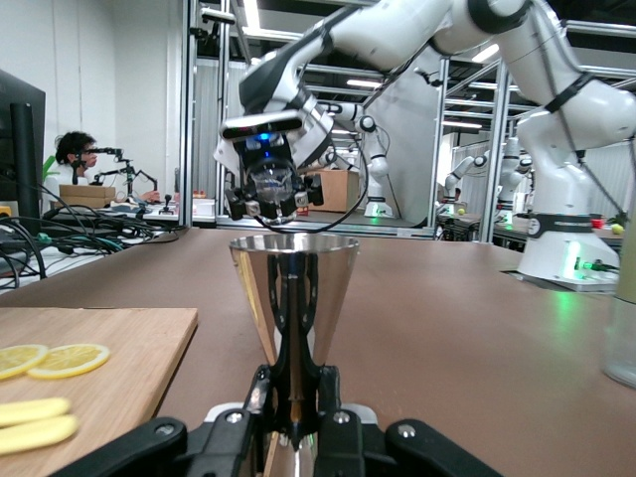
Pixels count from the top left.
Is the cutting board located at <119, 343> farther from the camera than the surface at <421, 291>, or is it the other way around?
surface at <421, 291>
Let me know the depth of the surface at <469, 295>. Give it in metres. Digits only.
0.70
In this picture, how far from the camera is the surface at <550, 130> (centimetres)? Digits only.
79
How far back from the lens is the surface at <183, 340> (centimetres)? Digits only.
39
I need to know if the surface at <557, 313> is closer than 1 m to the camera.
Yep.
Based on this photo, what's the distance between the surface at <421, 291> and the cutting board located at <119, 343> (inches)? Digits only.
20
